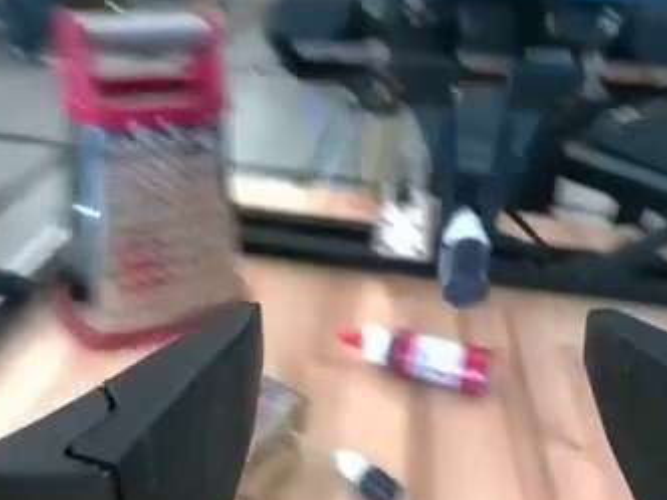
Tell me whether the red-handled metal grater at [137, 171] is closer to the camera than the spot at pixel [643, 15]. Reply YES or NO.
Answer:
NO.
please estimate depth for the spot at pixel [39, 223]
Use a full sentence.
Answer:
The image puts the spot at pixel [39, 223] at a depth of 2.369 meters.
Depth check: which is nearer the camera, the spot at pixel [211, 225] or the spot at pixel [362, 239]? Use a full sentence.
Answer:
Comparing the spot at pixel [211, 225] with the spot at pixel [362, 239], the nearer to the camera is the spot at pixel [211, 225].
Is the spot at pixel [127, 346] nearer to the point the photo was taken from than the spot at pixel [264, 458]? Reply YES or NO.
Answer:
NO.
